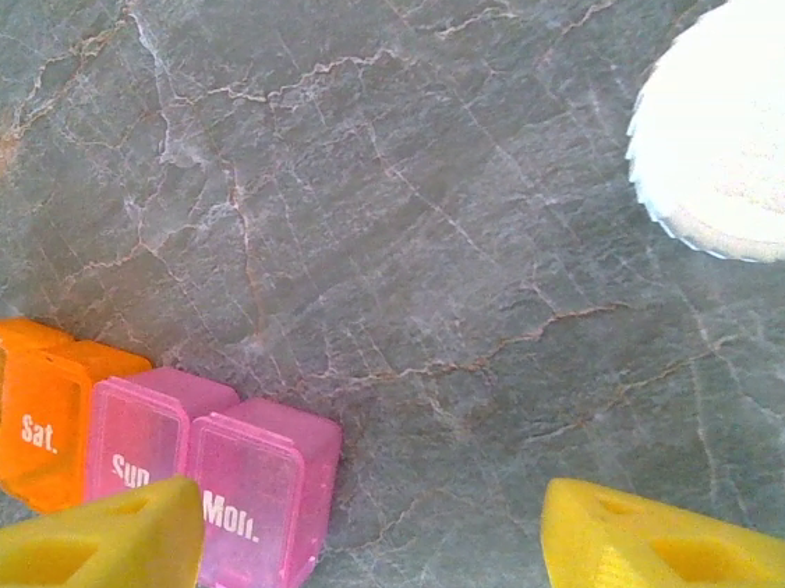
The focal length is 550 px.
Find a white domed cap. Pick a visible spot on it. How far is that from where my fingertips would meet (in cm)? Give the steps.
Where the fingertips would meet: at (373, 505), depth ≈ 9.3 cm
White domed cap: at (720, 130), depth ≈ 8.2 cm
Ahead = object depth - fingertip depth = 8.2 - 9.3 = -1.1 cm
Right of the fingertips ≈ 5.3 cm
Down from the fingertips ≈ -6.1 cm
Distance = √(ahead² + right² + down²) = √((-1.1)² + 5.3² + (-6.1)²) = 8.2 cm
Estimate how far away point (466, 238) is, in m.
0.114
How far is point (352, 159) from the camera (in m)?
0.121
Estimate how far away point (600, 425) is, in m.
0.107
